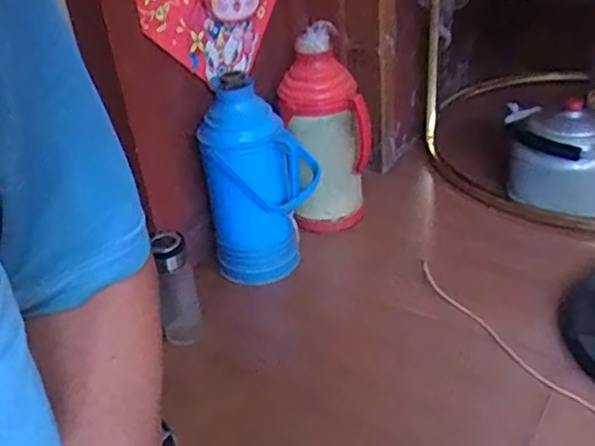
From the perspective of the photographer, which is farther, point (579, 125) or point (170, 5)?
point (579, 125)

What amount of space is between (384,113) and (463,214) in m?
0.284

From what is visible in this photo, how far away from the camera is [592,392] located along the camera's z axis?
36.02 inches

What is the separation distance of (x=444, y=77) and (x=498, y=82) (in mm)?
642

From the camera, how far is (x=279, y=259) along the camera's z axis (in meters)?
1.110

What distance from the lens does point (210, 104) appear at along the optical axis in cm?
103.1

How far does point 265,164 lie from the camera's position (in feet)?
3.439

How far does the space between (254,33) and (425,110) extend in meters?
0.446

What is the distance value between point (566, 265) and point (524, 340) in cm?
32.3

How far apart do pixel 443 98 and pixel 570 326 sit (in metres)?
0.662

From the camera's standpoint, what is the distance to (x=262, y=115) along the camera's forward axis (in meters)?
1.033

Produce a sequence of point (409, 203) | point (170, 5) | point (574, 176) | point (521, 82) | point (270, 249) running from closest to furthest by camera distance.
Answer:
point (170, 5), point (270, 249), point (574, 176), point (409, 203), point (521, 82)

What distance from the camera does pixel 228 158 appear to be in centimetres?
103.4

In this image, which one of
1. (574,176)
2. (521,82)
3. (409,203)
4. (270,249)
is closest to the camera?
(270,249)

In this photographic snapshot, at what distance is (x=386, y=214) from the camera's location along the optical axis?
4.402ft

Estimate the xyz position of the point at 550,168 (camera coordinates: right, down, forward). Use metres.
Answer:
(0.485, -0.104, 1.223)

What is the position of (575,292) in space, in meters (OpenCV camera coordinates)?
(0.508, 0.126, 1.165)

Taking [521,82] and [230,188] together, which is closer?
[230,188]

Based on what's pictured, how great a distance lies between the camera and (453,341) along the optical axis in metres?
1.053

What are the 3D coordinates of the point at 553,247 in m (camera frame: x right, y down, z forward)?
(0.510, 0.048, 1.271)

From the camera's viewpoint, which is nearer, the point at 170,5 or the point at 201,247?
the point at 170,5

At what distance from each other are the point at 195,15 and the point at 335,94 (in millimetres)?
283

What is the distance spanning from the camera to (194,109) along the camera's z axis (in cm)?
103.6
